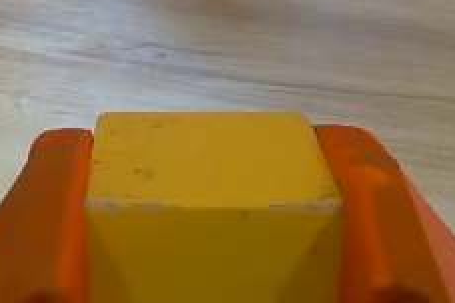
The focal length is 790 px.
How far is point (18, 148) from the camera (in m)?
0.274
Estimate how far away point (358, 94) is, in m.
0.264
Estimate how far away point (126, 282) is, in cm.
12.2
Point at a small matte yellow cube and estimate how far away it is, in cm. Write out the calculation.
Position in the image: (210, 206)
Edges: (89, 232), (340, 229)
Apparent span = sqrt((340 - 89)**2 + (232 - 229)**2) = 251 px
Actual span ~ 3.8 cm
Distance = focal length * actual span / apparent span = 790 * 3.8 / 251 = 12.0 cm
